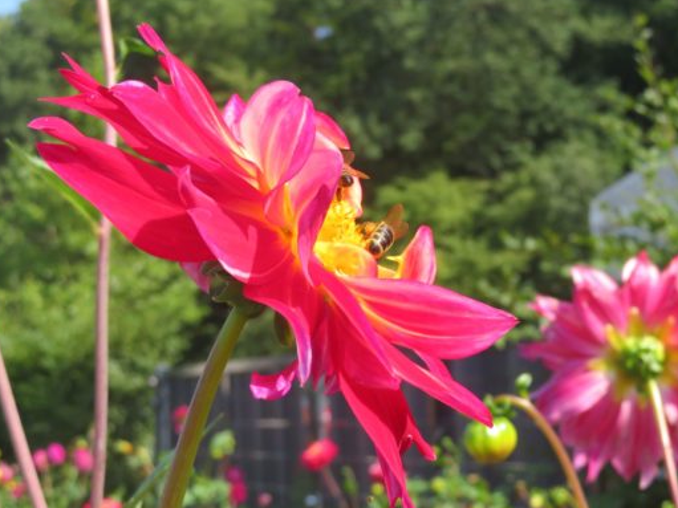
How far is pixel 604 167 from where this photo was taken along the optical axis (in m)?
22.3

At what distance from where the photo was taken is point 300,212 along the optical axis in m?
0.55

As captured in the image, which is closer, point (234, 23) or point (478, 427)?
point (478, 427)

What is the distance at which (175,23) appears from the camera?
23816mm

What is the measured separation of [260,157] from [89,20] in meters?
25.6

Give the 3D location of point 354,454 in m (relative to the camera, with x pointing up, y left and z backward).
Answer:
(-1.11, -0.09, -7.14)

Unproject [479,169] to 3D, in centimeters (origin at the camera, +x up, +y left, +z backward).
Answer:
(153, -254, -2326)

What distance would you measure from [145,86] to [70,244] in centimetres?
1688

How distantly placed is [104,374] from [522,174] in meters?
21.2

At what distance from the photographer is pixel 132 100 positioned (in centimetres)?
52

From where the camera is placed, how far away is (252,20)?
24.4m

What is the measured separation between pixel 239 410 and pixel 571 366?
25.4 ft

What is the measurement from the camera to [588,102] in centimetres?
2361

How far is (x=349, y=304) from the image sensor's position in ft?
1.69

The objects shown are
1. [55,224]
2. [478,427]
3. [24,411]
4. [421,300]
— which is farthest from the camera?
[55,224]

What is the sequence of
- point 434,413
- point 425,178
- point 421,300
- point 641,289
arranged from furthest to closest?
point 425,178
point 434,413
point 641,289
point 421,300

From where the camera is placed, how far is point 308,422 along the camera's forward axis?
768cm

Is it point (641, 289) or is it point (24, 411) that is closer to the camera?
point (641, 289)

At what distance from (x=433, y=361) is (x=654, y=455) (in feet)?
3.31

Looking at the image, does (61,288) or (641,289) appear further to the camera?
(61,288)

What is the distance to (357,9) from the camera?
23362mm

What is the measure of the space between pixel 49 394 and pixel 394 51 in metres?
12.5

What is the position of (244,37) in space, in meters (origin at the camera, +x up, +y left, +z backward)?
(4.00, 1.74, -23.89)
